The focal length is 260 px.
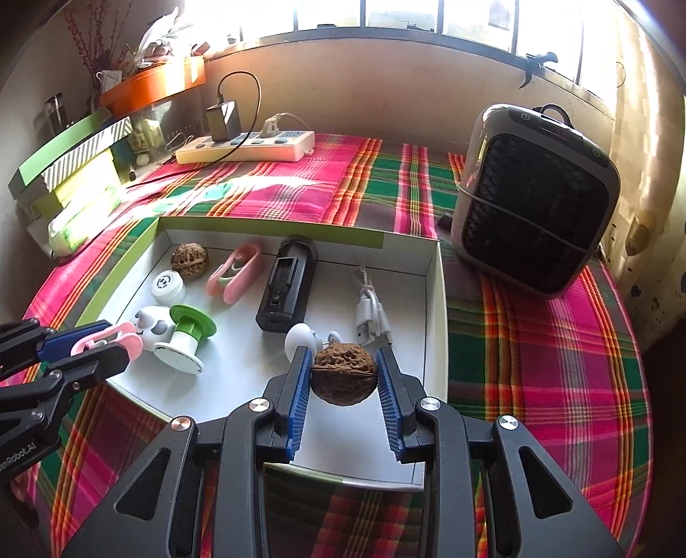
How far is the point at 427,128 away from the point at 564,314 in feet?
1.33

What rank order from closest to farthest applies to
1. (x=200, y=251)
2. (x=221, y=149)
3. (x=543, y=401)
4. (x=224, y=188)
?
(x=543, y=401) < (x=200, y=251) < (x=224, y=188) < (x=221, y=149)

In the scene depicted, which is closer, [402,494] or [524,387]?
[402,494]

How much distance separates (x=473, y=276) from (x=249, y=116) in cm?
56.7

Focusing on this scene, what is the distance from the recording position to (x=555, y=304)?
175mm

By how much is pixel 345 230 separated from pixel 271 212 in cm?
10.8

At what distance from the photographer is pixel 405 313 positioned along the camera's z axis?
0.559 feet

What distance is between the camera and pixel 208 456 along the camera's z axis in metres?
0.06

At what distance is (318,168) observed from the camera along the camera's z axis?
31.9cm

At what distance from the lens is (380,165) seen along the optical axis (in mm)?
330

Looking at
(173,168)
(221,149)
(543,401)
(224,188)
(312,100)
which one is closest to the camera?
(543,401)

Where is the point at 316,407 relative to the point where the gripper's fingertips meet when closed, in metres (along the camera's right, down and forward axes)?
(-0.014, 0.028, 0.003)

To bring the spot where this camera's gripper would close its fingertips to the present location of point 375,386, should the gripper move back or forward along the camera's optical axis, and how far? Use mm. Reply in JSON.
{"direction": "back", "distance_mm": 22}

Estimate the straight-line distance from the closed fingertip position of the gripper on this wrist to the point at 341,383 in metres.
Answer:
0.03

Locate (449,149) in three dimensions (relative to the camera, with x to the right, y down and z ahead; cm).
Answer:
(20.7, -26.5, 42.4)

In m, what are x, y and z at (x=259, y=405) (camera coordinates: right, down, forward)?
(-0.027, 0.039, 0.078)

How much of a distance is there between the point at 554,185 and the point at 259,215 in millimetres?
249

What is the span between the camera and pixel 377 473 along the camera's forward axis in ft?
0.36

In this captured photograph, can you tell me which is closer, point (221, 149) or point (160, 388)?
point (160, 388)

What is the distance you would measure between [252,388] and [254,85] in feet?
1.94

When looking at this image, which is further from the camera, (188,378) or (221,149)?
(221,149)

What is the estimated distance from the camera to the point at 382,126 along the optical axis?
1.432 feet

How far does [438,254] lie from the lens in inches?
6.22

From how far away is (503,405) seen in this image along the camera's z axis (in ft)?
0.42

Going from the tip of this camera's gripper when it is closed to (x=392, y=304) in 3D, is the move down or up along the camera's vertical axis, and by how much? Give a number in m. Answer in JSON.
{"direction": "up", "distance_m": 0.026}

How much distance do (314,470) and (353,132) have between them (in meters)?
0.53

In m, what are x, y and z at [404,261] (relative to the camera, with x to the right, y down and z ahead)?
(0.045, -0.019, 0.183)
